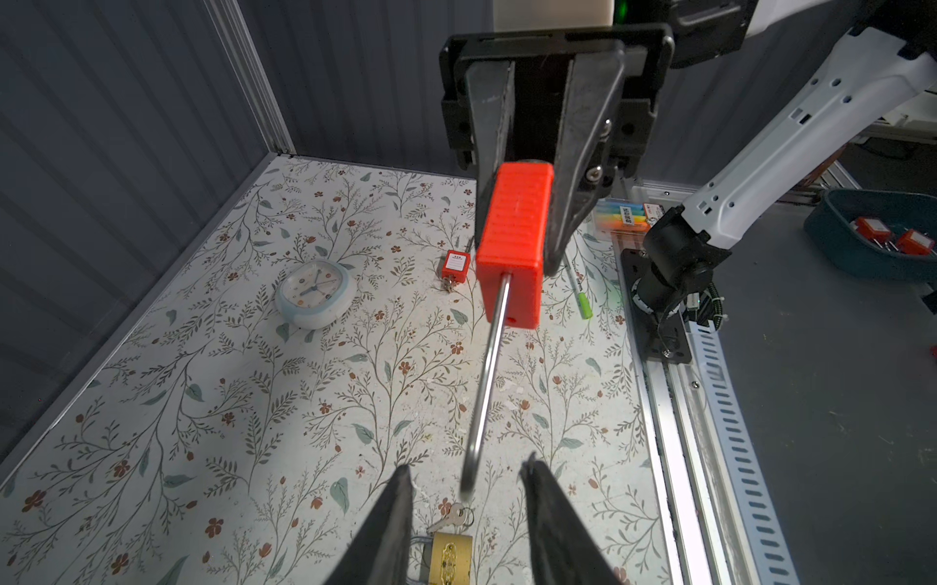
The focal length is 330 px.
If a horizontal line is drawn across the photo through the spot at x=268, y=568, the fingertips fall above it.
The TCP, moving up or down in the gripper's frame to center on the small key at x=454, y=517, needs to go 268 mm down.
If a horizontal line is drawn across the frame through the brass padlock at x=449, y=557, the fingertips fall above it.
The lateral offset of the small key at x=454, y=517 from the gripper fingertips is 12 mm to the left.
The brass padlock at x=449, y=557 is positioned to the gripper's left.
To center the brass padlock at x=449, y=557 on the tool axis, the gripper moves 16 mm to the left and 269 mm down.
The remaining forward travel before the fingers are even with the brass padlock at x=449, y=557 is 116 mm.
